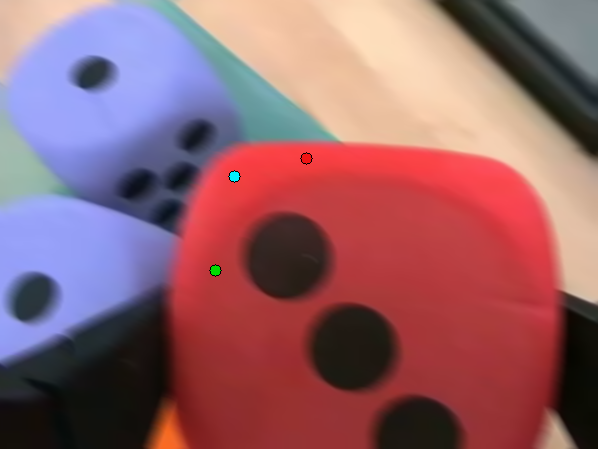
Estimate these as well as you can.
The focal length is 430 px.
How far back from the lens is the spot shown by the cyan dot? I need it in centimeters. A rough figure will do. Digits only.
9
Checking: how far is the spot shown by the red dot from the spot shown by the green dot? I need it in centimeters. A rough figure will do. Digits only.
3
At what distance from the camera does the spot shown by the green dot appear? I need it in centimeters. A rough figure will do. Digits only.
8
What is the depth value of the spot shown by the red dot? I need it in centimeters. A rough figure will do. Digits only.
8
